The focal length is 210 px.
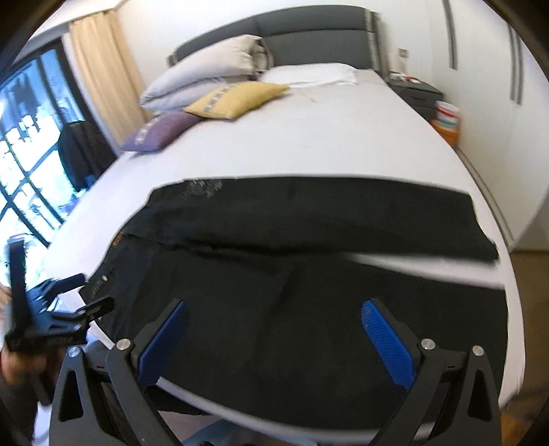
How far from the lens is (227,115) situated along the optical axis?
31.60 inches

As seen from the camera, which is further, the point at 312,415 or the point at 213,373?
the point at 213,373

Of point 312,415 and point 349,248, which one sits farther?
point 349,248

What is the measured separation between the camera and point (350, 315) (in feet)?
0.747

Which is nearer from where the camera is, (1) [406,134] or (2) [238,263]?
(2) [238,263]

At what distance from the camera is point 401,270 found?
249 millimetres

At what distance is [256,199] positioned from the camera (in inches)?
15.44

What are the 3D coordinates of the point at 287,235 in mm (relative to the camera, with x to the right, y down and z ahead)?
(21, -5, 303)

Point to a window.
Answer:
(27,154)

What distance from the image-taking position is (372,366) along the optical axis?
0.601 feet

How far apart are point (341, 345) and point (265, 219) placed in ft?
0.694

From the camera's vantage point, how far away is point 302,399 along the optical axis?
0.178m

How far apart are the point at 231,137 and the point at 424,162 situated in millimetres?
613

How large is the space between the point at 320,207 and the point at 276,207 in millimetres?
73

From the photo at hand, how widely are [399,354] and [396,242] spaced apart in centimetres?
24.0

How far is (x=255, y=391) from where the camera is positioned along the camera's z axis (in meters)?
0.193

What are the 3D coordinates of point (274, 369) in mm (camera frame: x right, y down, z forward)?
(2, 147, 206)

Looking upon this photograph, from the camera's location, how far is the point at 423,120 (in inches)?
22.13

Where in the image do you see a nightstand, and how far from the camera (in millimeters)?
(415,94), 1129 millimeters
